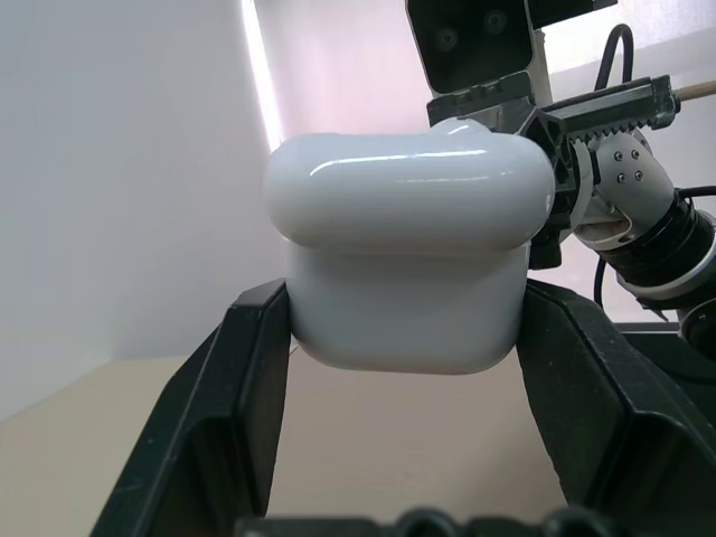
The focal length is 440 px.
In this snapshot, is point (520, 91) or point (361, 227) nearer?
point (361, 227)

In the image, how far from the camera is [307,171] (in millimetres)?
73

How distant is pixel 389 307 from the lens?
88mm

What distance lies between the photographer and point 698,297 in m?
0.262

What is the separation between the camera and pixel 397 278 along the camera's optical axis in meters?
0.086

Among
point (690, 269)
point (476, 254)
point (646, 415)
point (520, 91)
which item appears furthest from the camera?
point (690, 269)

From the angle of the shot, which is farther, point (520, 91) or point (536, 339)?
point (520, 91)

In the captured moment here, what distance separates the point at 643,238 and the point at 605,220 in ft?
0.088

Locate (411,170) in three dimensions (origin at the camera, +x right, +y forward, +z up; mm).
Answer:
(9, 71, 16)

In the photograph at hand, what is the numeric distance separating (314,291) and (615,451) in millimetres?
57

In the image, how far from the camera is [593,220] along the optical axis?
0.839 feet

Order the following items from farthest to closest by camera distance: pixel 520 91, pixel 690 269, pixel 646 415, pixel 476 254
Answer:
pixel 690 269 → pixel 520 91 → pixel 476 254 → pixel 646 415

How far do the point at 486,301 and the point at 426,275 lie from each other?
0.041 feet

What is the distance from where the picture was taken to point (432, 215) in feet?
0.236

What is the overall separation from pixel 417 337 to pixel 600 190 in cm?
20.5

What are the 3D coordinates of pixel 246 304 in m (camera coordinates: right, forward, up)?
(-0.020, 0.081, -0.006)

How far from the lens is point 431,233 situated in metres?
0.074

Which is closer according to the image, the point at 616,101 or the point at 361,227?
the point at 361,227

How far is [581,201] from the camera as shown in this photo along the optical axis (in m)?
0.161

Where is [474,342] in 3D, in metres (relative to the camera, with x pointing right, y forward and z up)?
(0.023, 0.088, -0.014)

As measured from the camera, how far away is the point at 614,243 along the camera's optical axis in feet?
0.861

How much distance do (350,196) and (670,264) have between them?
264mm
